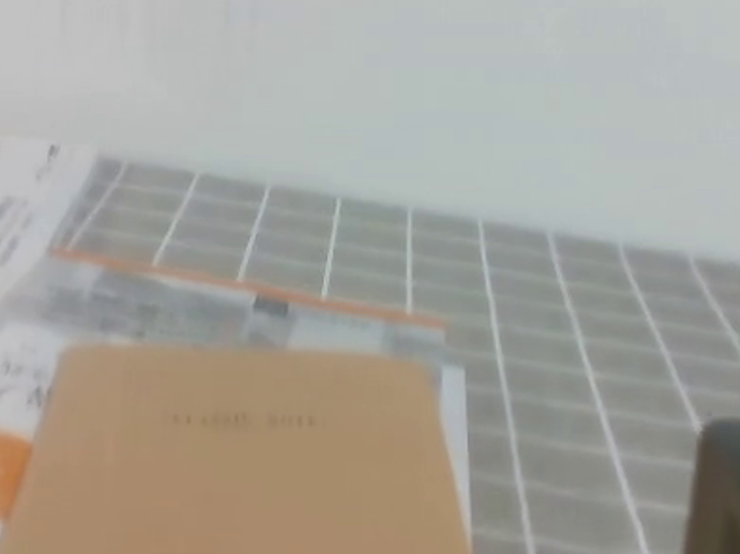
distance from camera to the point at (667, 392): 59.2 centimeters
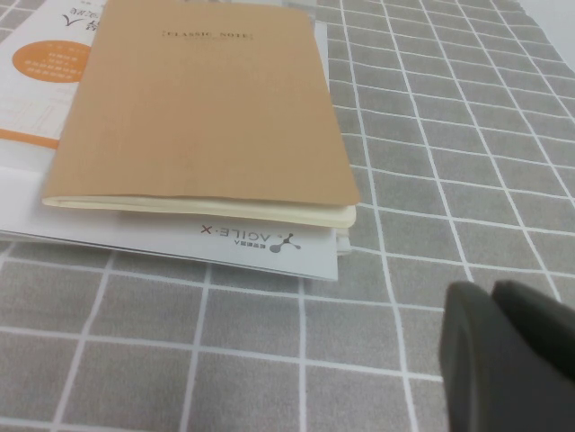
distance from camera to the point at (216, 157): 26.1 centimeters
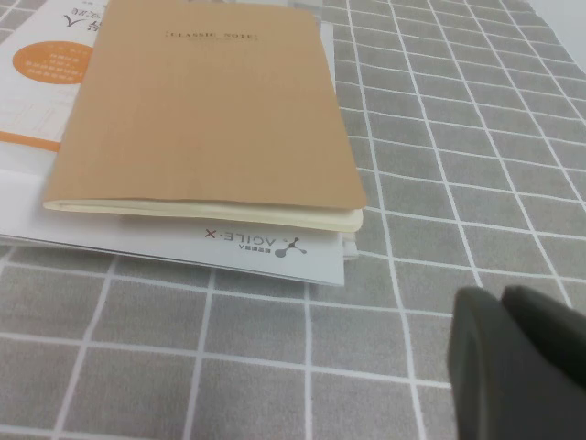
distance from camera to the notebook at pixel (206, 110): 28.9 centimeters
